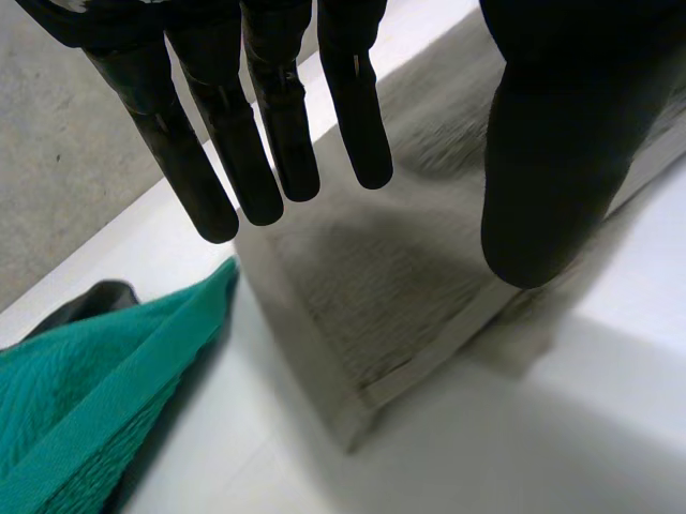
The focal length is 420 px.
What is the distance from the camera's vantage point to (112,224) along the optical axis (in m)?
0.569

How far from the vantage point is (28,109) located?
1.672 ft

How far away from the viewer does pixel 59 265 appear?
1.842ft

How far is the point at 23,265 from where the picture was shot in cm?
54.3

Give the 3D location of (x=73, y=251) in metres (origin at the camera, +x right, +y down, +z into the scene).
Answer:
(-0.369, -0.013, 0.569)

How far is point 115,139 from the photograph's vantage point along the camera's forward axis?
0.568 m

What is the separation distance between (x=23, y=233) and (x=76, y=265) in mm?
97

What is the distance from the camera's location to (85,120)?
1.786 feet

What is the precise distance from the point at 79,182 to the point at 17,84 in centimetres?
12.7

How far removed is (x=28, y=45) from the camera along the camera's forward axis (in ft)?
1.630

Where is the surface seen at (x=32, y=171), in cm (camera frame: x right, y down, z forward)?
(-39.3, -11.2, 52.6)

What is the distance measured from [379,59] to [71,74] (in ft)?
1.291

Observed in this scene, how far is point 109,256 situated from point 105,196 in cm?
16.8

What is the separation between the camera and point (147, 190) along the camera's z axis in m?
0.605

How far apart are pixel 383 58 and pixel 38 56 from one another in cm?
41.8

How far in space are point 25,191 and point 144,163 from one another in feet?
0.479

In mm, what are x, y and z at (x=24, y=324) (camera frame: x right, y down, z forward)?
(-338, 68, 441)

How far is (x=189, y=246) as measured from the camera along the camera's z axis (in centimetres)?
34.2
